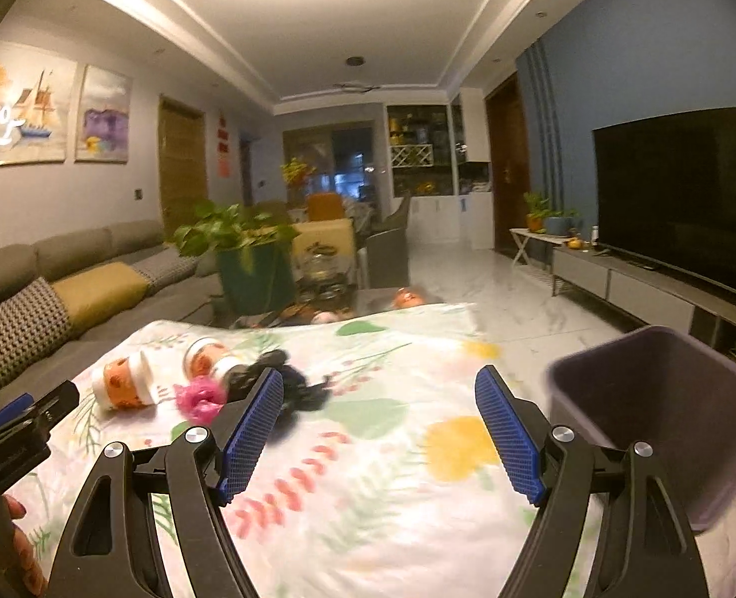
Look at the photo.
Prompt: Find the depth of the surface at (439, 105).
[A] 6.2 meters [B] 4.2 meters
Response: [B] 4.2 meters

Prompt: Distance between the surface at (268, 174) and the surface at (506, 118) please
[A] 5.9 meters [B] 3.8 meters
Response: [B] 3.8 meters

Prompt: Report the depth value at the surface at (436, 271).
[A] 17.9 meters [B] 10.0 meters [C] 5.6 meters [D] 3.1 meters
Response: [D] 3.1 meters

Prompt: What's the 3D distance the surface at (555, 105) to the surface at (436, 271)?
[A] 2.1 meters [B] 4.0 meters
Response: [A] 2.1 meters

